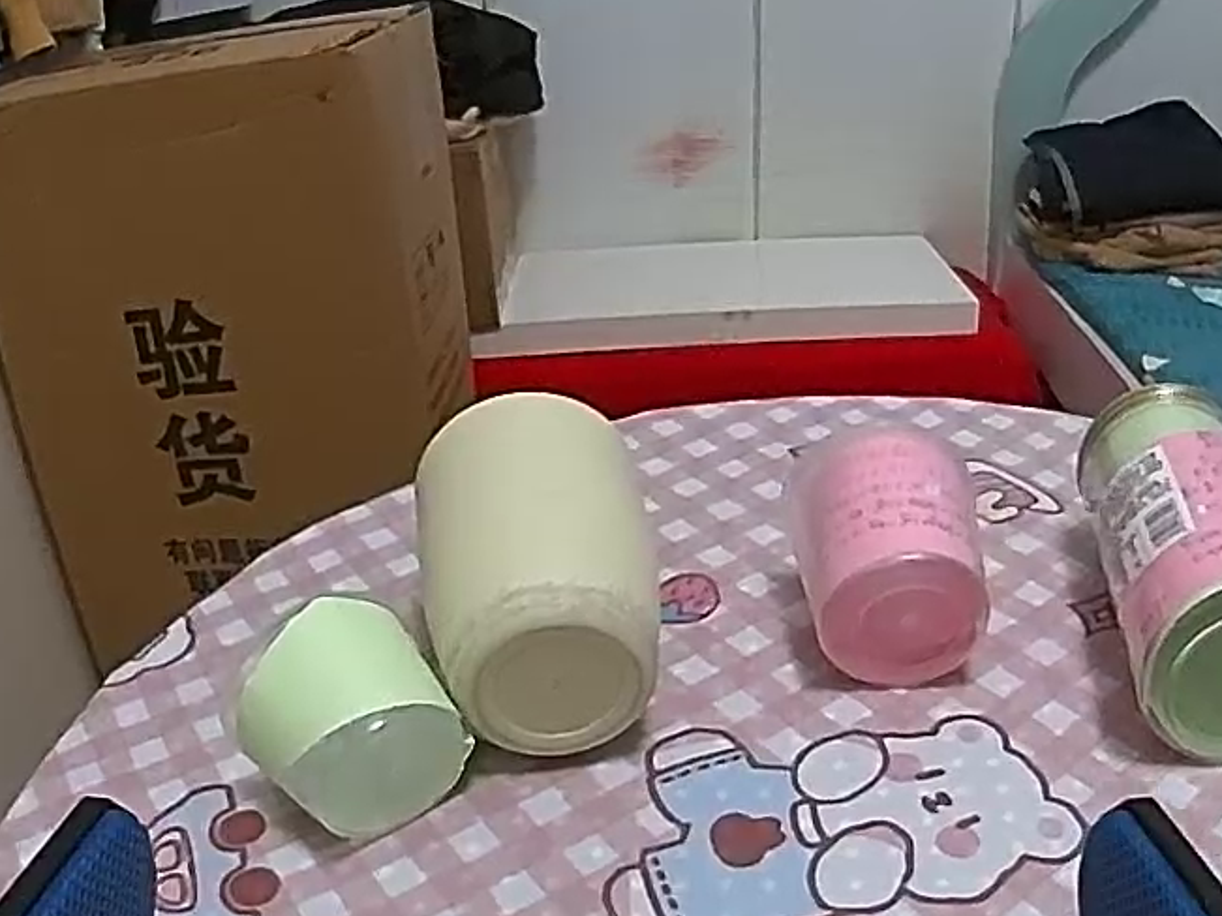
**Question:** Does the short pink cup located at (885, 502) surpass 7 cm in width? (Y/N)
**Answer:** N.

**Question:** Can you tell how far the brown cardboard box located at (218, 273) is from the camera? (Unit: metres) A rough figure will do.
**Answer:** 1.03 m.

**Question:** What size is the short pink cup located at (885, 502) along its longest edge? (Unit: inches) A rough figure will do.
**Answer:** 3 in.

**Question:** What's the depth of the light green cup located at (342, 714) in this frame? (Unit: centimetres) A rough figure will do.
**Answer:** 30 cm.

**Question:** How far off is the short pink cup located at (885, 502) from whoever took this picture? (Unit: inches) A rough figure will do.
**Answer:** 14 in.

